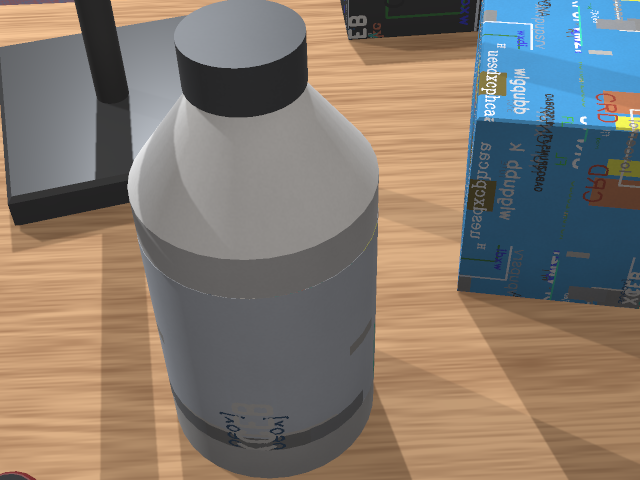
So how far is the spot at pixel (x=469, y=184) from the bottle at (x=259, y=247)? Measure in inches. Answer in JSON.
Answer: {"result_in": 4.2}
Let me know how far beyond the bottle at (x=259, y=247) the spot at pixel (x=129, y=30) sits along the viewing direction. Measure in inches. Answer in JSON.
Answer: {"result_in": 8.9}
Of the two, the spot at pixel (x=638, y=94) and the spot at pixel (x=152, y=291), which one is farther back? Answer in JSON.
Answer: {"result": "spot at pixel (x=638, y=94)"}
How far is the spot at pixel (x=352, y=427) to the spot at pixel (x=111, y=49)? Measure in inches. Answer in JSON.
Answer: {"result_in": 7.6}
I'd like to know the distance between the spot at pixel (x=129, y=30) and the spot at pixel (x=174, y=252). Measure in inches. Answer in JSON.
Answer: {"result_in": 9.8}
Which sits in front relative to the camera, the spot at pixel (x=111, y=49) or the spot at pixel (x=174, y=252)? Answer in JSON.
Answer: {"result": "spot at pixel (x=174, y=252)"}
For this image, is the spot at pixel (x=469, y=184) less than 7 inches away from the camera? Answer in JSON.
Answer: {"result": false}
